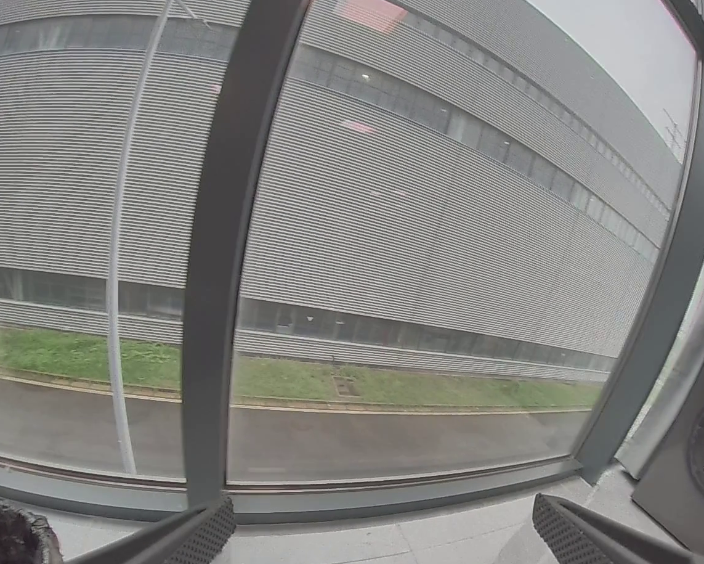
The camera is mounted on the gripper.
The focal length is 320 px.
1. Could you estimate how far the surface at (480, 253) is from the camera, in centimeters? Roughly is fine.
66
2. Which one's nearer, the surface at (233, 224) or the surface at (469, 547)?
surface at (233, 224)
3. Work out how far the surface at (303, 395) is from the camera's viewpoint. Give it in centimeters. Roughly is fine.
66
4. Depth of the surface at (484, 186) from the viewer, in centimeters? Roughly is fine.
62
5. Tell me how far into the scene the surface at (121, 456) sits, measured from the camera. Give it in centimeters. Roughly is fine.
57
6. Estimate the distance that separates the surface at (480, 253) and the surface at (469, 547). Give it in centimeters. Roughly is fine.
74
